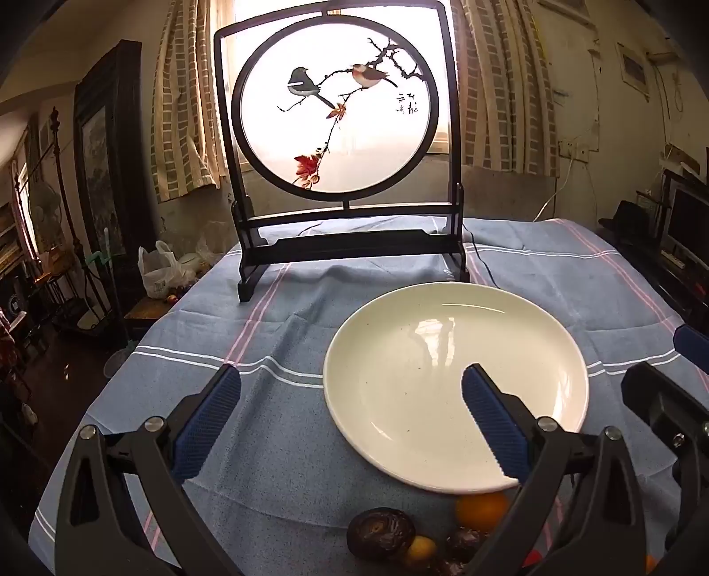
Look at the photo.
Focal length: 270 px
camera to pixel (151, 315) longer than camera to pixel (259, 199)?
No.
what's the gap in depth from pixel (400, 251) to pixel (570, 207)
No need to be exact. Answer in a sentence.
The distance from the camera to pixel (570, 207) minus the distance to pixel (400, 251) comes out to 18 inches.
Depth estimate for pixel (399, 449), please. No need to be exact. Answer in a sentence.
Pixel (399, 449) lies at roughly 7 inches from the camera.
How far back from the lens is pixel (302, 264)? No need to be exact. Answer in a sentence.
Relative to the camera, pixel (302, 264) sits at a depth of 19 inches.
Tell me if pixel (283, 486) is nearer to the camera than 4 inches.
No.
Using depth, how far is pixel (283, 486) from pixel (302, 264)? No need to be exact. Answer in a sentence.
A string stretched from pixel (283, 486) to pixel (302, 264) would measure 15 inches.
